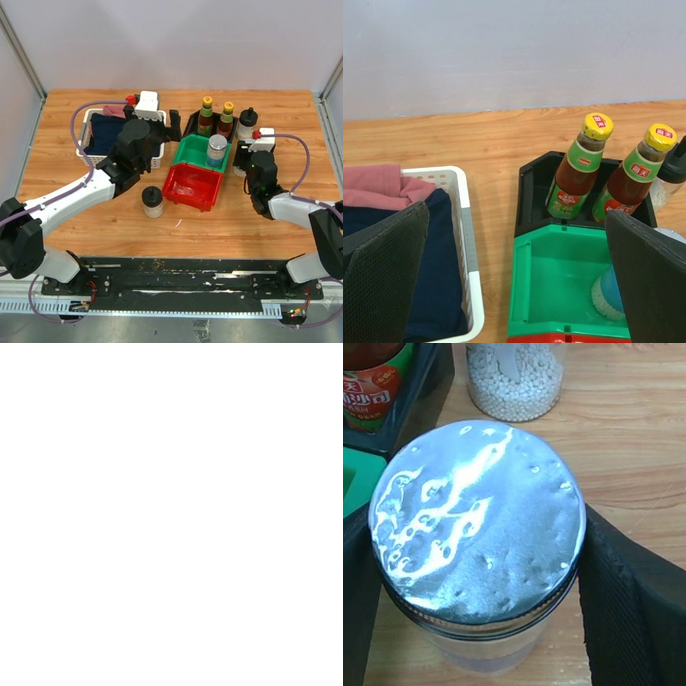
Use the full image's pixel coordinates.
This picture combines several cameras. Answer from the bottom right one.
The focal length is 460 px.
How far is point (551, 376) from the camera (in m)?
0.279
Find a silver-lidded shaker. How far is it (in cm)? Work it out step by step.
Position in the image: (474, 504)
Edges: (414, 622), (540, 439)
Apparent span = sqrt((540 - 414)^2 + (622 - 439)^2) = 222 px
Real span ≈ 5.8 cm
Distance = focal length * real span / apparent span = 460 * 5.8 / 222 = 12.0 cm
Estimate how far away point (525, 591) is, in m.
0.108
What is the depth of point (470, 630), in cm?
11.0
